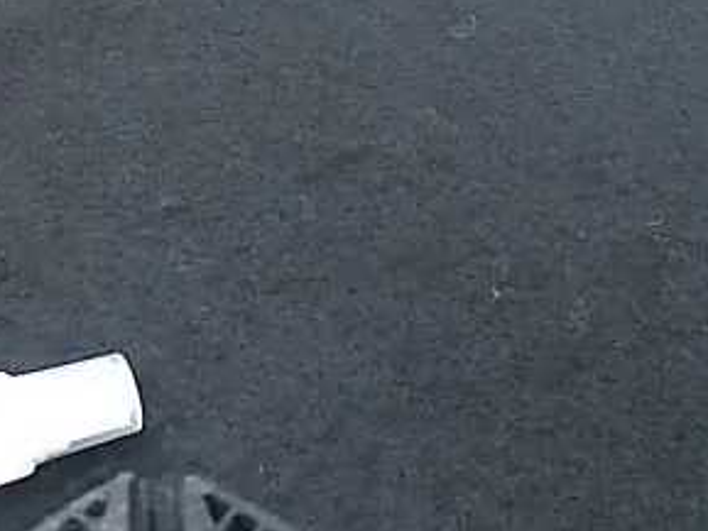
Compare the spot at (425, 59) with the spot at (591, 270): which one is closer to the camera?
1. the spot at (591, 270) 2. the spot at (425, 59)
1
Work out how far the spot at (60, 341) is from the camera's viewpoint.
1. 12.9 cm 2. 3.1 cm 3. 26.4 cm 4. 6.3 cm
3
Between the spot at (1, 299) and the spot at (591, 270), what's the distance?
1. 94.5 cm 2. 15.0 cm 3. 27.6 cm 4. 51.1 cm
2
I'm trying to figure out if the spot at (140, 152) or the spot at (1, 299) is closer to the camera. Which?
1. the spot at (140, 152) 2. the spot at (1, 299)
2
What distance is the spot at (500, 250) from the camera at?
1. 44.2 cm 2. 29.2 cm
2
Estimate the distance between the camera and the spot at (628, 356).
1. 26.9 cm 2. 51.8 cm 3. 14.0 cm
1
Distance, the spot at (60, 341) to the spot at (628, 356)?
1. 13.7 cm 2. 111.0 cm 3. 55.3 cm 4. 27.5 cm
1
